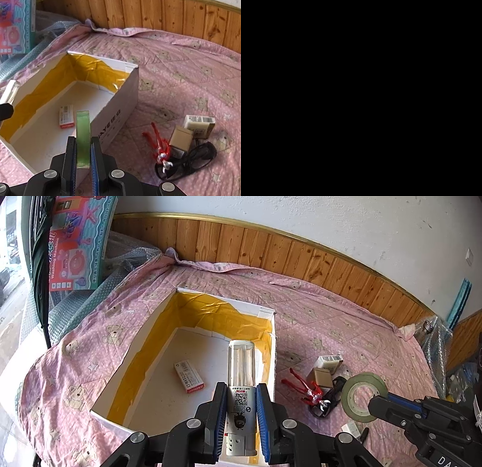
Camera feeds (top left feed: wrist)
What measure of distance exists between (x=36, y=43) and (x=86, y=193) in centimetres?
75.3

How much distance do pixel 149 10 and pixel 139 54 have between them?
0.215 m

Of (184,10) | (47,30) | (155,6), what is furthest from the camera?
(47,30)

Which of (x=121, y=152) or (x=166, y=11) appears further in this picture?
(x=166, y=11)

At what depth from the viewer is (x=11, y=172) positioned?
0.304 m

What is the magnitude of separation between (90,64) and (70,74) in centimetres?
9.5

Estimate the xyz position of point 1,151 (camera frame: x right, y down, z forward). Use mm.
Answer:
(-315, 150, 344)

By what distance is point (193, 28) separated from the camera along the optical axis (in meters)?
0.591

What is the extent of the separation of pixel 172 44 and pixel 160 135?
0.438m

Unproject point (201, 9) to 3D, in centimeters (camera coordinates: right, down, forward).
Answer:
(33.5, -33.0, 51.9)

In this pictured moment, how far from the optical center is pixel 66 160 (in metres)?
0.089

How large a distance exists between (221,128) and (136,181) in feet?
1.303

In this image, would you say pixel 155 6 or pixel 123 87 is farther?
pixel 155 6

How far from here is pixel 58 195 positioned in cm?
6.6

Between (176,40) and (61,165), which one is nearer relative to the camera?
(61,165)

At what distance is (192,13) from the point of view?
21.69 inches

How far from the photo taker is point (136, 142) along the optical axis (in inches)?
14.56

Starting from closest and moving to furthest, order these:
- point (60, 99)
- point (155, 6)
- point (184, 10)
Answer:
point (60, 99) → point (184, 10) → point (155, 6)

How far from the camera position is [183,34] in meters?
0.631

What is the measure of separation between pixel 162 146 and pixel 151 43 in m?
0.479

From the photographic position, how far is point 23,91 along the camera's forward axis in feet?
1.173

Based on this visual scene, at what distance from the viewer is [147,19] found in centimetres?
66.6

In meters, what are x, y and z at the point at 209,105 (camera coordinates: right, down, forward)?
(0.263, 0.021, 0.434)
